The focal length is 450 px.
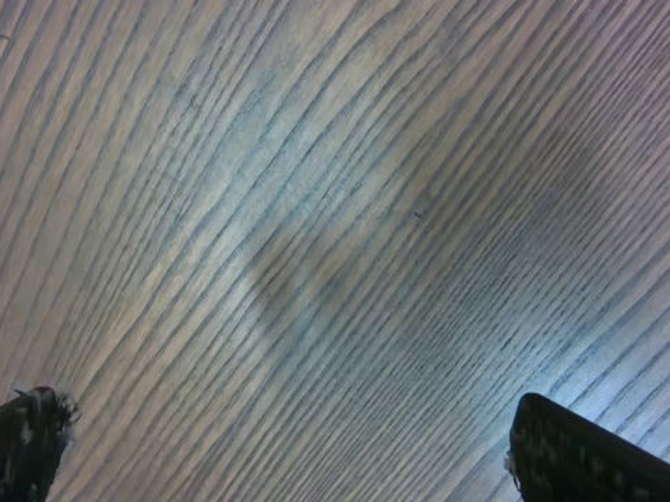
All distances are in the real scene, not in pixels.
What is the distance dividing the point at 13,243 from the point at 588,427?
9.35 inches

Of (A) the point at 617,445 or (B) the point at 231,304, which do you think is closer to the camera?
(A) the point at 617,445

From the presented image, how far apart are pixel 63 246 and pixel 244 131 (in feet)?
0.341

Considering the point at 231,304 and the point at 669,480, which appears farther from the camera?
the point at 231,304

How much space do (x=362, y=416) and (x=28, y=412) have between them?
15.3cm

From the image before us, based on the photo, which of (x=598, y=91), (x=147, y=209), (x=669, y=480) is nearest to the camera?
(x=669, y=480)

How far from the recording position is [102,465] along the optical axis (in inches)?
8.71

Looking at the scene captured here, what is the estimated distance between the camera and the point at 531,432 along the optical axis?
92 millimetres

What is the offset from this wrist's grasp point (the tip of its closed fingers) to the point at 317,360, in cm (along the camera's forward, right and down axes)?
(10.8, 0.1, 1.4)

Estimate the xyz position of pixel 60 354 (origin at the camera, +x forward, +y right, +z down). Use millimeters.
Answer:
(213, -136, 52)

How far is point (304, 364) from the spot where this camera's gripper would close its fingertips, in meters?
0.110

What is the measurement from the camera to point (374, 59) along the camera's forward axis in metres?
0.181

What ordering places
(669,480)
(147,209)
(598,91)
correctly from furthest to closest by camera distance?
(147,209), (598,91), (669,480)

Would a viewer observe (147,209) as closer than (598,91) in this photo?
No

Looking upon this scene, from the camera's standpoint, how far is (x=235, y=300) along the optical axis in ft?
0.660

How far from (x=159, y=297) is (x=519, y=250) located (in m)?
0.157

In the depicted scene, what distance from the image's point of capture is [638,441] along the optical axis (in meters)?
0.197

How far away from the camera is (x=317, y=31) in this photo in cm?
18.0

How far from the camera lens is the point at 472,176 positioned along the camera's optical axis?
185 mm

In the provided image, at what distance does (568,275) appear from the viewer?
0.189m

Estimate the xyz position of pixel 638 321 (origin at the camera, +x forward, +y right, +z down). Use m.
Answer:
(0.189, 0.120, 0.028)

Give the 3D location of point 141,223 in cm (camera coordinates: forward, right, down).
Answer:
(19.9, -8.8, -1.2)

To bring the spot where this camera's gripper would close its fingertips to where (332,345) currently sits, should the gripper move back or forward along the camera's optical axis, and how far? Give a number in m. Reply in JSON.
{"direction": "forward", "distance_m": 0.107}

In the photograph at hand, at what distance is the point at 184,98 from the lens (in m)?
0.188

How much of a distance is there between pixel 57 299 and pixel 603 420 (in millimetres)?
250

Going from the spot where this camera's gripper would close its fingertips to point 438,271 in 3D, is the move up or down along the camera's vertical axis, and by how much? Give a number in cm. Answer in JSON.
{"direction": "up", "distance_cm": 2.6}

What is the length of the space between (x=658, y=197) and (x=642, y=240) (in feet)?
0.056
